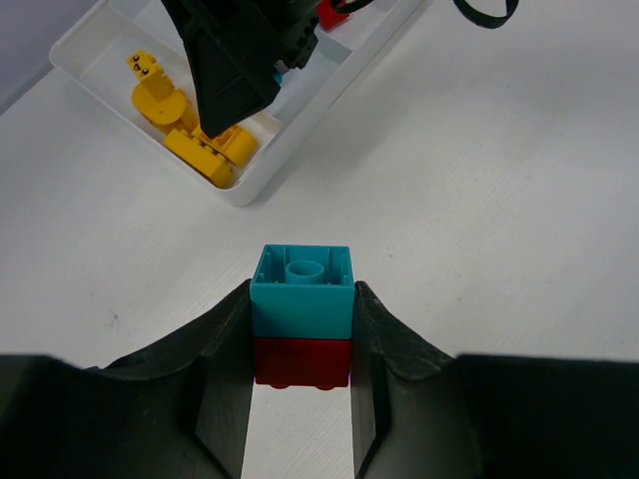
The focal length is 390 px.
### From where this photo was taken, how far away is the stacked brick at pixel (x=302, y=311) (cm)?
around 11.8 cm

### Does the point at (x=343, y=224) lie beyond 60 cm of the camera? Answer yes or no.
no

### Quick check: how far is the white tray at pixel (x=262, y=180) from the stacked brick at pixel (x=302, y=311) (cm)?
around 26.1 cm

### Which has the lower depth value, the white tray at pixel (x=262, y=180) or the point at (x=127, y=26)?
the white tray at pixel (x=262, y=180)

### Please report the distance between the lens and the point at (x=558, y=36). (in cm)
around 38.1 cm

